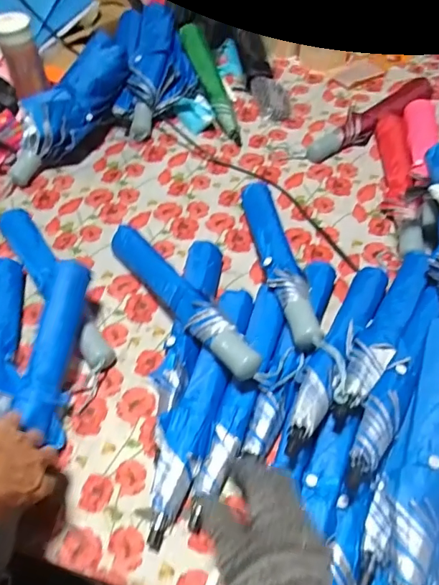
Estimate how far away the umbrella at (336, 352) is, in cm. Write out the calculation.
Edges: (376, 267), (286, 454)
True span ≈ 26.2 cm
Span in pixels = √((376 - 286)² + (454 - 267)²) = 208 px
Focal length ≈ 470 px
Distance from the camera = focal length · true span / span in pixels = 470 · 26.2 / 208 = 59.2 cm
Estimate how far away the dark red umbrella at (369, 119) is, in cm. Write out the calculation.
Edges: (310, 160), (427, 78)
True span ≈ 29.2 cm
Span in pixels = √((427 - 310)² + (160 - 78)²) = 143 px
Distance from the camera = focal length · true span / span in pixels = 470 · 29.2 / 143 = 96.0 cm
